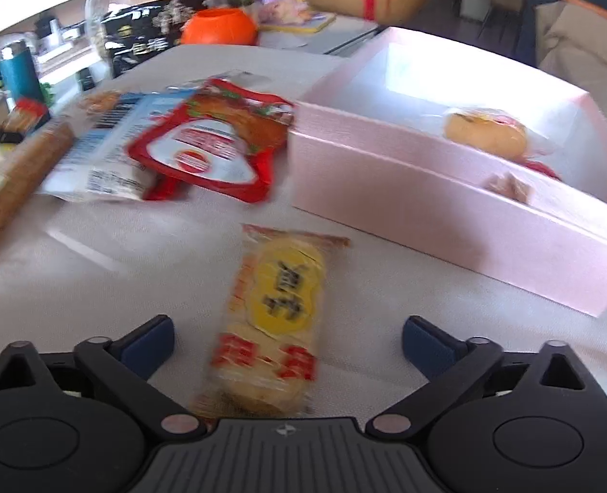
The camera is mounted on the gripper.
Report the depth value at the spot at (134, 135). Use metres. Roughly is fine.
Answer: The camera is 0.22 m from the spot at (134, 135).
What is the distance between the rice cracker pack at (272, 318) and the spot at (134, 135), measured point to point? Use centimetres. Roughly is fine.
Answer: It comes to 17 cm.
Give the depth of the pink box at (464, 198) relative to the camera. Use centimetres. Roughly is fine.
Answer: Around 15 cm.
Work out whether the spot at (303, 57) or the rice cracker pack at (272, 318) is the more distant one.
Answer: It's the spot at (303, 57).
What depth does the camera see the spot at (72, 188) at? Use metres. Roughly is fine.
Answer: Around 0.19 m.
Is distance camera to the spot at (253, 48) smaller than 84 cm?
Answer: yes
